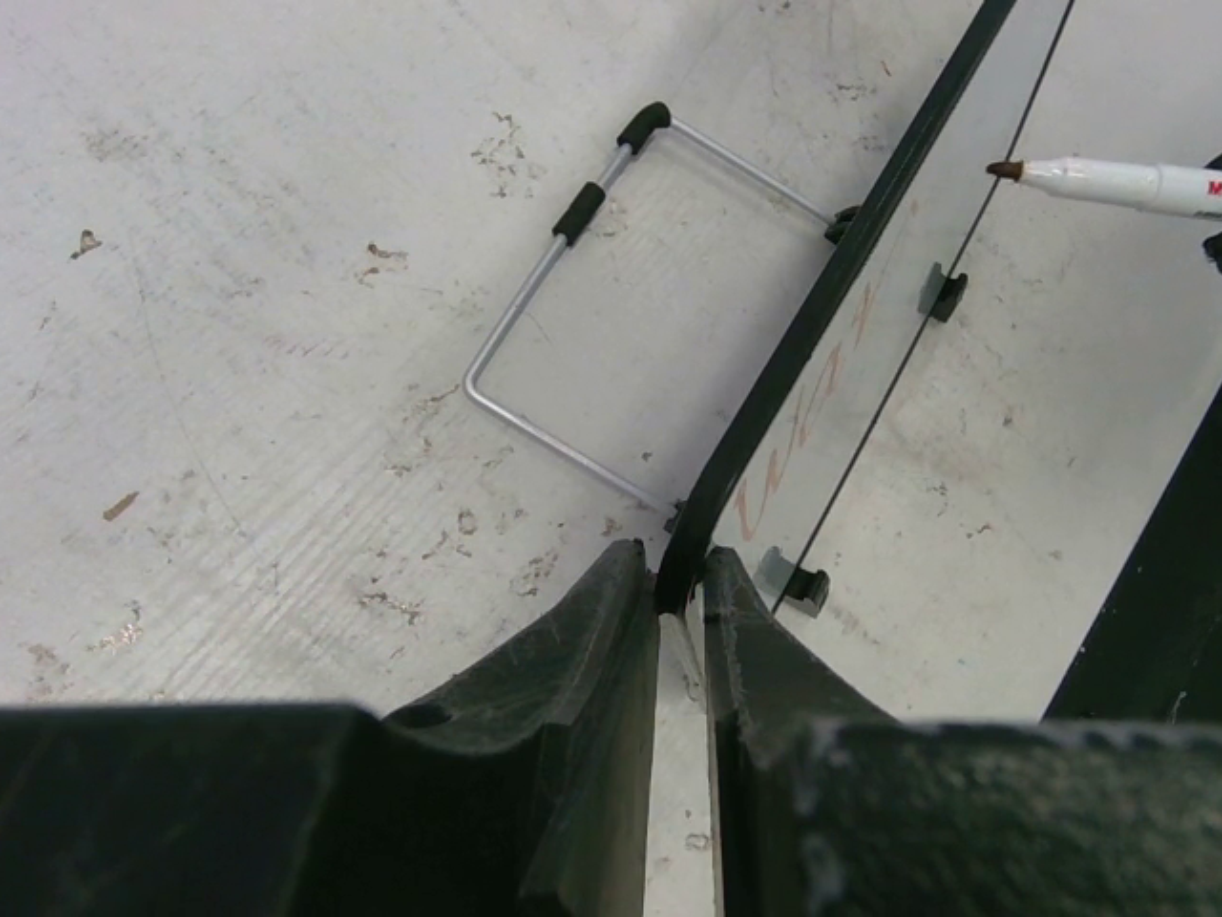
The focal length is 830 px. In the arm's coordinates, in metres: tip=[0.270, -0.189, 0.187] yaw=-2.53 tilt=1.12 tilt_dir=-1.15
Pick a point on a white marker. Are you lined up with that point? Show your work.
White marker: at (1165, 190)
Spot straight below the gripper: (525, 599)
Error right in the picture: about 0.096 m
Error up in the picture: about 0.078 m
Picture right, in the arm's axes = (cos(yaw), sin(yaw)) = (cos(-2.53), sin(-2.53)) = (-0.819, -0.574)
Picture up, in the arm's axes = (-sin(yaw), cos(yaw)) = (0.574, -0.819)
Move = error right * picture right + error up * picture up = 0.096 * (-0.819, -0.574) + 0.078 * (0.574, -0.819) = (-0.034, -0.119) m
New position = tip + move = (0.270, -0.189) + (-0.034, -0.119) = (0.236, -0.308) m
Length of the move = sqrt((-0.034)^2 + (-0.119)^2) = 0.124 m
Lined up (within 0.02 m)? 0.124 >= 0.02, so no
